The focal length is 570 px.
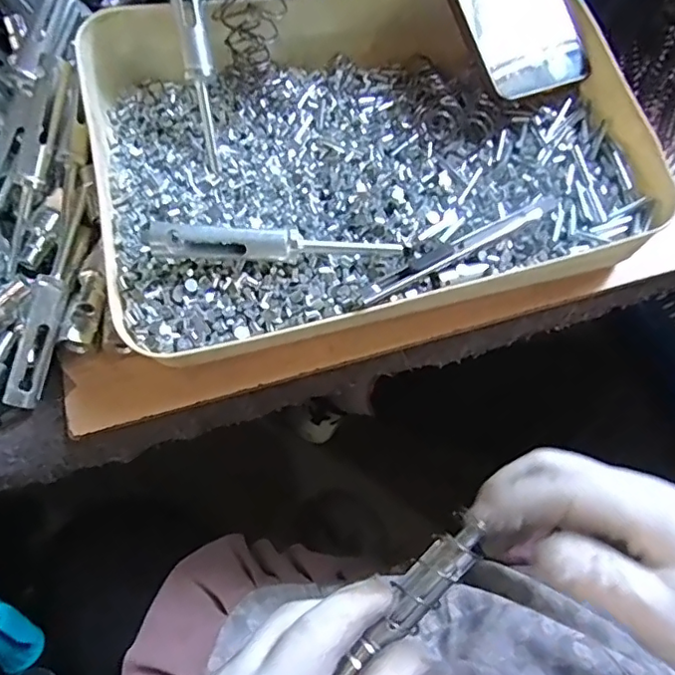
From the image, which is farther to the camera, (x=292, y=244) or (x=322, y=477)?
(x=322, y=477)

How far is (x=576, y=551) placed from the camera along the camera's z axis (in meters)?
0.24

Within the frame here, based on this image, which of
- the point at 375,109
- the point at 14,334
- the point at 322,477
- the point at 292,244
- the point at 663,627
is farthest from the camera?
the point at 322,477

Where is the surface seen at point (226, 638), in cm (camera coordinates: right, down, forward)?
(-8.4, 22.7, 42.0)

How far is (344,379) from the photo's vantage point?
0.35 meters

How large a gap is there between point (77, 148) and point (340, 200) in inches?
6.33

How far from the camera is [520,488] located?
255 millimetres

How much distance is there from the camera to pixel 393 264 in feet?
1.04

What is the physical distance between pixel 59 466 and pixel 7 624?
0.504 ft

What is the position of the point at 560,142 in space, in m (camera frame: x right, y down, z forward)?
(0.142, -0.124, 0.373)

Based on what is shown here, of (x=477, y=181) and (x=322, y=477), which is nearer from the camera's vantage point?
(x=477, y=181)

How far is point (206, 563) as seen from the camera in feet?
1.51

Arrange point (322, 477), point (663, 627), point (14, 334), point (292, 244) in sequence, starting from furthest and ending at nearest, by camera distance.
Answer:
point (322, 477)
point (14, 334)
point (292, 244)
point (663, 627)

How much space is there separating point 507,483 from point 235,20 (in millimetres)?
319

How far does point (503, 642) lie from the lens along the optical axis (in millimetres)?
425

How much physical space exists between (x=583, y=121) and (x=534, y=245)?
4.29 inches

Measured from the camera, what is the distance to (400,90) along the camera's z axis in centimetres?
40.4

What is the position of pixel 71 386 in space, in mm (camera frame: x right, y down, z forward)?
(-155, 29, 329)

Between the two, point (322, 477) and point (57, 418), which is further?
point (322, 477)

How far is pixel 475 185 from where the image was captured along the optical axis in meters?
0.35

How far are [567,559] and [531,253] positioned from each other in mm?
169

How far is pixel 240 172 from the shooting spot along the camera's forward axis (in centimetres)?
35.3

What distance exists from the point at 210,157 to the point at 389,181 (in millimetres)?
111
